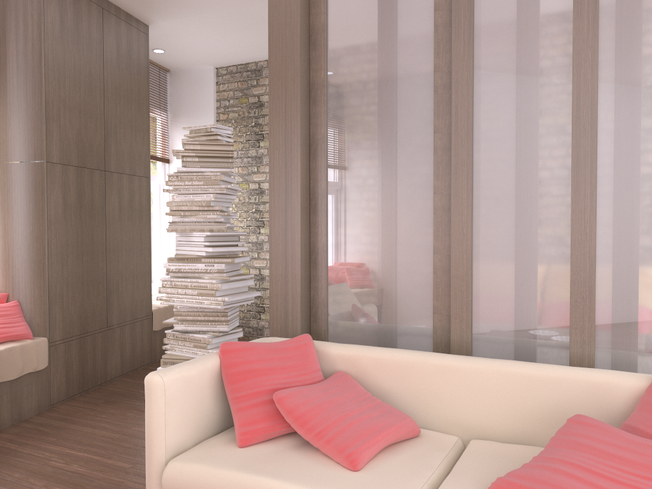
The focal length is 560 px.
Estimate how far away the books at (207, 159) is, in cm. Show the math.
Endpoints: (181, 158), (233, 159)
Physical size ≈ 39.3 cm
Apparent size = √((233 - 181)² + (159 - 158)²) = 52 px
Depth = focal length × physical size / apparent size = 560 × 39.3 / 52 = 423.2 cm
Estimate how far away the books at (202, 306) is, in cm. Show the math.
Endpoints: (173, 306), (238, 306)
Physical size ≈ 48.1 cm
Apparent size = 238 - 173 = 65 px
Depth = focal length × physical size / apparent size = 560 × 48.1 / 65 = 414.4 cm
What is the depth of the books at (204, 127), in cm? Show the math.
Endpoints: (183, 127), (233, 128)
Physical size ≈ 36.9 cm
Apparent size = √((233 - 183)² + (128 - 127)²) = 50 px
Depth = focal length × physical size / apparent size = 560 × 36.9 / 50 = 413.3 cm
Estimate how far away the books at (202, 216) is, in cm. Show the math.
Endpoints: (169, 216), (237, 216)
Physical size ≈ 50.5 cm
Apparent size = 237 - 169 = 68 px
Depth = focal length × physical size / apparent size = 560 × 50.5 / 68 = 415.9 cm
